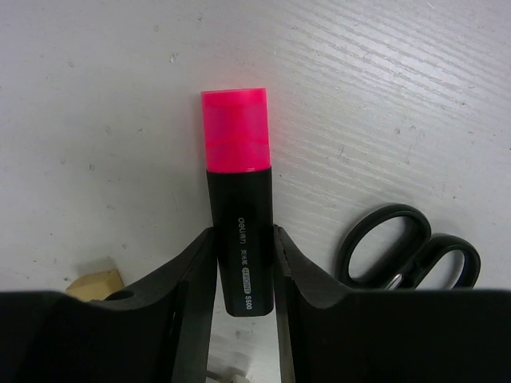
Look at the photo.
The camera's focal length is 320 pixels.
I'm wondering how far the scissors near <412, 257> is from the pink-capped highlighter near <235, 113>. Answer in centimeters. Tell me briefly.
The 3D distance between the pink-capped highlighter near <235, 113> and the scissors near <412, 257> comes to 10.3 centimeters.

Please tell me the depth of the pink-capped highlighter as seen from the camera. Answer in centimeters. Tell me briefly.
Along the camera's viewing axis, the pink-capped highlighter is 11.9 centimeters out.

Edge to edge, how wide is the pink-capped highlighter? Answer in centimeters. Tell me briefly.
The span of the pink-capped highlighter from edge to edge is 2.6 centimeters.

